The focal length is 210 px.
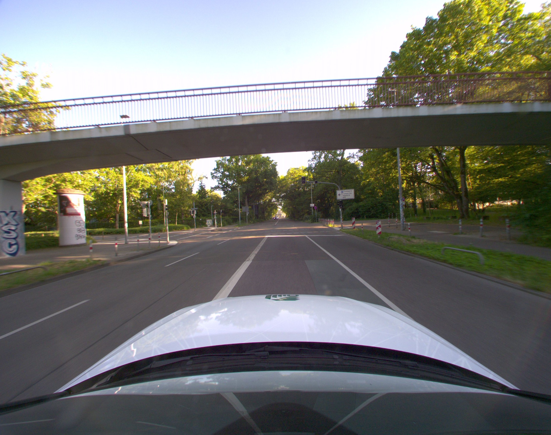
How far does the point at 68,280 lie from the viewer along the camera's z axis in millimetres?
6475

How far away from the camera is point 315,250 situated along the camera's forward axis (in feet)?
29.7

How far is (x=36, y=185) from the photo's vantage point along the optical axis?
49.5 feet

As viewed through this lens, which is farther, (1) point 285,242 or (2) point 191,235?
(2) point 191,235

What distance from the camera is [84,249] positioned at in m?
12.6

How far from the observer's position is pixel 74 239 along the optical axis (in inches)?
580

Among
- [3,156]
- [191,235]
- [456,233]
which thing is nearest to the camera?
[3,156]

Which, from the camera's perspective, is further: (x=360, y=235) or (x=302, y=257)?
(x=360, y=235)

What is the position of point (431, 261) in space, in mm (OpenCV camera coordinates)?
(4928, 1447, 6701)

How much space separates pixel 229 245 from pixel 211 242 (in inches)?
130

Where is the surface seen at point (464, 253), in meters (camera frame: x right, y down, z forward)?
(6.06, 1.22, 6.75)

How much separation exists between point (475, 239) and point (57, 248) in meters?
25.1

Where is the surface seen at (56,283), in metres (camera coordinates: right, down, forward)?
(-6.77, 2.02, 6.26)

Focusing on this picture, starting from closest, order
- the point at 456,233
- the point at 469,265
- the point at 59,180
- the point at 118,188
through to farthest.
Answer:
the point at 469,265 < the point at 456,233 < the point at 59,180 < the point at 118,188

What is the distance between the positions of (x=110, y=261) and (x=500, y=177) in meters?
29.2

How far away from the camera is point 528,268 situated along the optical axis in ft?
16.9

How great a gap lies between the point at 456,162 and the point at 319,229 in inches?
777

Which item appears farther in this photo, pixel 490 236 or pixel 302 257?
pixel 490 236

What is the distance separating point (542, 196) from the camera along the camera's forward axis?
27.4ft

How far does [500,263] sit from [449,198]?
3233cm

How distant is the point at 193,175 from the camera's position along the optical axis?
150ft

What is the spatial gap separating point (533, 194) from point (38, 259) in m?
22.7

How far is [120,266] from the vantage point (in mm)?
8351
